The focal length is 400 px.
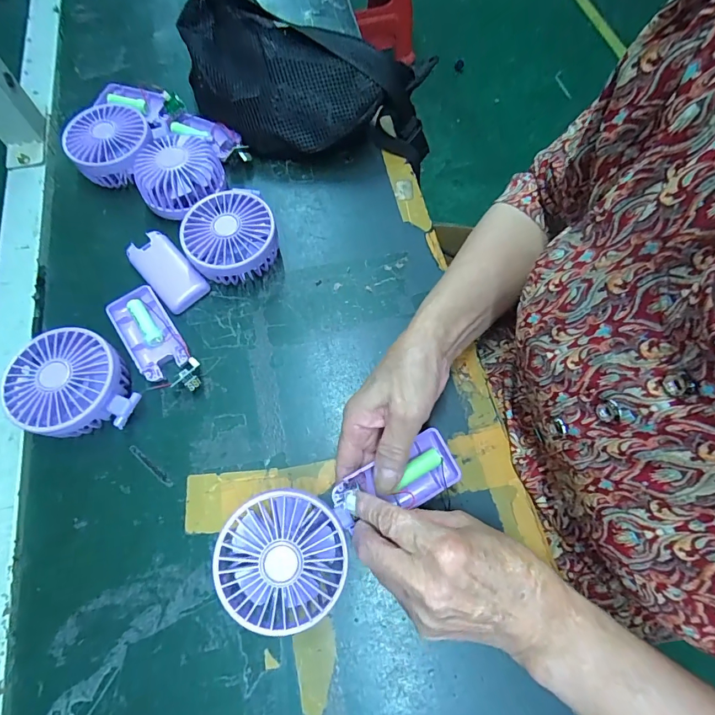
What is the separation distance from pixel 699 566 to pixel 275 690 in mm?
265

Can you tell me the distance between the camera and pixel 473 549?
22.7 cm

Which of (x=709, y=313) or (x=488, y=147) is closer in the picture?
(x=709, y=313)

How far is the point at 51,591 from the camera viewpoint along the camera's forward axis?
293 millimetres

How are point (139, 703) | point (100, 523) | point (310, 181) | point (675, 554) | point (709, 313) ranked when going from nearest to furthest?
point (709, 313), point (675, 554), point (139, 703), point (100, 523), point (310, 181)

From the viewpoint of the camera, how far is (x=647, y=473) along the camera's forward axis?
21.6 cm

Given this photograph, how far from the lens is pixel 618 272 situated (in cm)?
22.4

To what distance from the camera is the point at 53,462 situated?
0.328m

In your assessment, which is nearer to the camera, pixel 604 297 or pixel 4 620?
pixel 604 297

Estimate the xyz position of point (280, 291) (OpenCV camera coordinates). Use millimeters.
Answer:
(-76, -65, 390)

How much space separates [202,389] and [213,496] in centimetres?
9.3

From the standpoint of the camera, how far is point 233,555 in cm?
26.1

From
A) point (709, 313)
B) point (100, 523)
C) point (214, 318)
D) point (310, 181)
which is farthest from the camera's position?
point (310, 181)

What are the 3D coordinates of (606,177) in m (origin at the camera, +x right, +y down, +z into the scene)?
(0.149, -0.108, 0.247)

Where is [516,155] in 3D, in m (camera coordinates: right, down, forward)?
(0.605, -0.776, 1.569)

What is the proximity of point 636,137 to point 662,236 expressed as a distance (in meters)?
0.063

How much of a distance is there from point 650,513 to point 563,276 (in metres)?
0.142

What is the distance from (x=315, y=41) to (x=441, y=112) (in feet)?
4.561

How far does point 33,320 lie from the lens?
37.3cm

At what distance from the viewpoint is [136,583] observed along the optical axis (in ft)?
0.981

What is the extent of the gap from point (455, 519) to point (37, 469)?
0.332m

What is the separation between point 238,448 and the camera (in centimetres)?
33.6

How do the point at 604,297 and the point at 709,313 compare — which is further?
the point at 604,297
